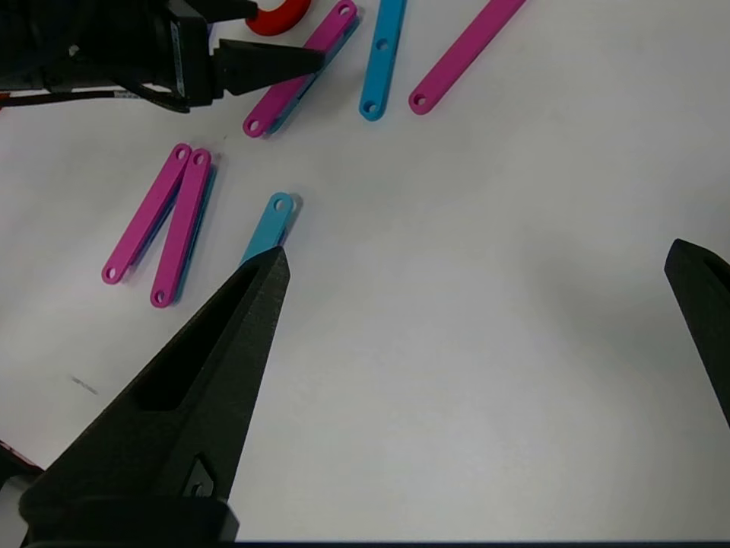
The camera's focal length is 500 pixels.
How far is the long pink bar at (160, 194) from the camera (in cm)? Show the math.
Real size ≈ 13.0 cm
Edge pixels: (108, 283), (189, 146)
Size in pixels = √((189 - 108)² + (283 - 146)²) = 159 px
Depth = focal length · real size / size in pixels = 500 · 13.0 / 159 = 40.9 cm
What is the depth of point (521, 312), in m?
0.307
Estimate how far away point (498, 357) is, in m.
0.306
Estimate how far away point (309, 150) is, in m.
0.377
